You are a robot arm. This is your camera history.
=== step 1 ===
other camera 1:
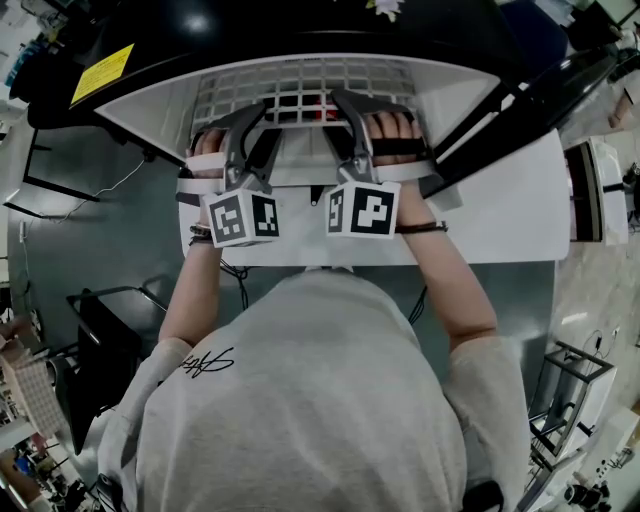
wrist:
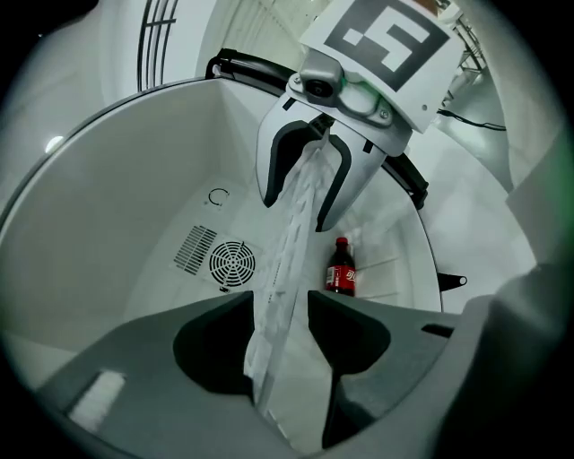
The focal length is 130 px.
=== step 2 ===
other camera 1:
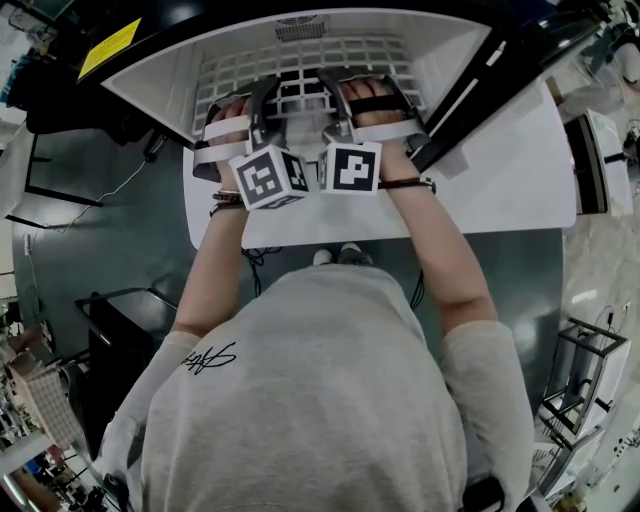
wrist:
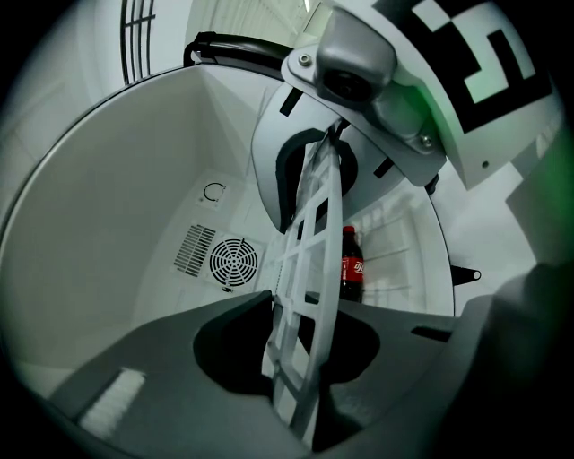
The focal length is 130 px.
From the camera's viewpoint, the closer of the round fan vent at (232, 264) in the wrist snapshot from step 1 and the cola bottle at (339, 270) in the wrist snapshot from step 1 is the round fan vent.
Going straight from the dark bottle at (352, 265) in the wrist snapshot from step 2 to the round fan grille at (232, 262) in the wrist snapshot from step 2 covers 21.4 centimeters.
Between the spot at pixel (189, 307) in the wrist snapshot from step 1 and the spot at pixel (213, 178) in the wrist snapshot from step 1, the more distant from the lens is the spot at pixel (213, 178) in the wrist snapshot from step 1.
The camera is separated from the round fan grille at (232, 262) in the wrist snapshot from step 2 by 21.3 centimeters.
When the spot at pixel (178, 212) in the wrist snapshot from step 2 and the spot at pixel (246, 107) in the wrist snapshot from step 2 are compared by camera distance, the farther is the spot at pixel (178, 212) in the wrist snapshot from step 2.
